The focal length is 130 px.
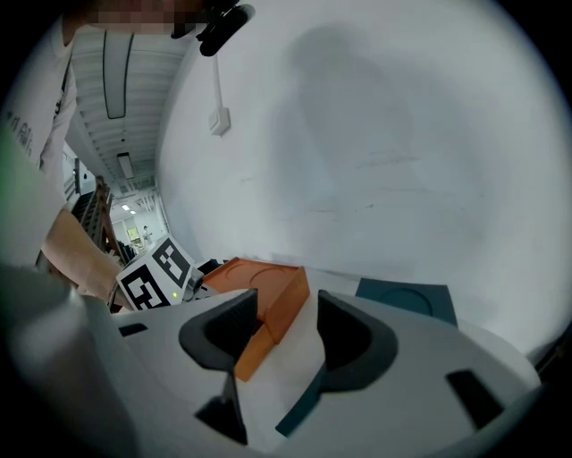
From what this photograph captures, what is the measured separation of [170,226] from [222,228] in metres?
2.850

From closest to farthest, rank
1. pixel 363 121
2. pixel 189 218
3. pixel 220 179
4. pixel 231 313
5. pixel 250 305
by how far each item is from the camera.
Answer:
pixel 231 313
pixel 250 305
pixel 363 121
pixel 220 179
pixel 189 218

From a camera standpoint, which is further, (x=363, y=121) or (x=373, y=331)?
(x=363, y=121)

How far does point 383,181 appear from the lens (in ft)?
0.737

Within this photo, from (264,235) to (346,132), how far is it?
0.397 metres

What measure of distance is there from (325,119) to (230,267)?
0.456 metres

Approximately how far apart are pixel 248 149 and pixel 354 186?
13.58 inches

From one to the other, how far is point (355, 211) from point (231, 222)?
0.531 meters

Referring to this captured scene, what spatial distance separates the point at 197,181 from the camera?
2.417 feet

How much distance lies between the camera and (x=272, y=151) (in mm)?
354

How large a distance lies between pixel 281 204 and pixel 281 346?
34.5 cm

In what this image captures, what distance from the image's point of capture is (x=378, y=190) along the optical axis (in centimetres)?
23.7

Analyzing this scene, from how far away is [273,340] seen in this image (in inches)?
7.67

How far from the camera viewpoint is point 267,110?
0.314 m

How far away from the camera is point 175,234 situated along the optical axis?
2.197 metres

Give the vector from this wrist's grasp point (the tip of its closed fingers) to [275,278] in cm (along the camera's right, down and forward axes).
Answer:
(-1.8, 6.0, 17.8)

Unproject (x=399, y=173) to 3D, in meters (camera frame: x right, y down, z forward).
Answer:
(0.211, -0.101, 0.202)

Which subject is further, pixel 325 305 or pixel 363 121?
pixel 363 121

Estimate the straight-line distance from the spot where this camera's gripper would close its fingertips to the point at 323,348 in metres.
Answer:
0.173

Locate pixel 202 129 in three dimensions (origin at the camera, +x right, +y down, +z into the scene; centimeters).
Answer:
(-43.5, -50.2, 53.9)

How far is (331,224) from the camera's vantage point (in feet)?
1.064

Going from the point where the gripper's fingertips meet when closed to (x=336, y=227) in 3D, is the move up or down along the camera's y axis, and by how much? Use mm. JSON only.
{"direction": "up", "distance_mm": 51}

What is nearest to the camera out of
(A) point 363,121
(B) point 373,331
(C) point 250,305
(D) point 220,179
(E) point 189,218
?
(B) point 373,331

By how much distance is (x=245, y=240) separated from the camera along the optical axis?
1.912ft

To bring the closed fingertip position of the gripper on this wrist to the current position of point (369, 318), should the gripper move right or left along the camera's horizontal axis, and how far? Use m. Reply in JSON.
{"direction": "right", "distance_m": 0.053}

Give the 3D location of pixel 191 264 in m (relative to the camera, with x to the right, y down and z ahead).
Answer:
(-0.141, 0.055, 0.172)
